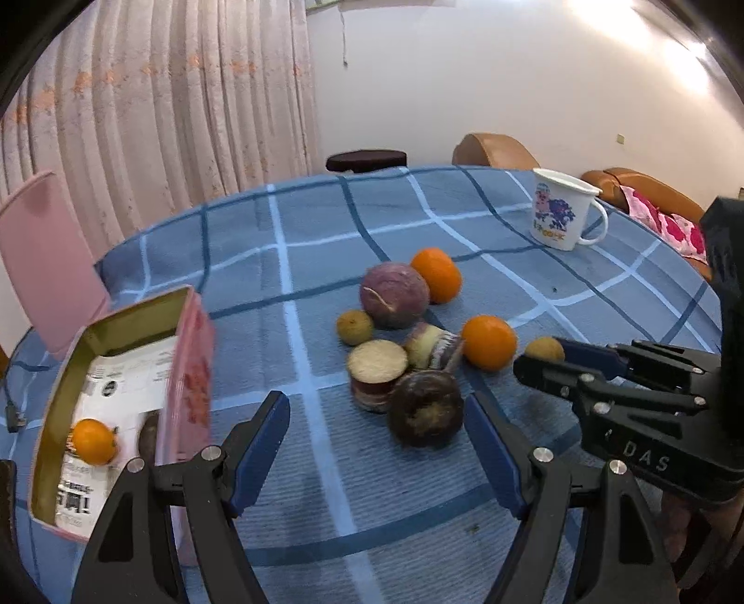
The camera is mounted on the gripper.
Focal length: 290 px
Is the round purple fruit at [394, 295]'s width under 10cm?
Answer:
Yep.
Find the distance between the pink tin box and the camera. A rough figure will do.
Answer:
15cm.
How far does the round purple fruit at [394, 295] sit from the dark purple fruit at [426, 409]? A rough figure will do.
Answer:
8cm.
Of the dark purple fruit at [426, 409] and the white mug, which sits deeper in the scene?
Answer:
The white mug.
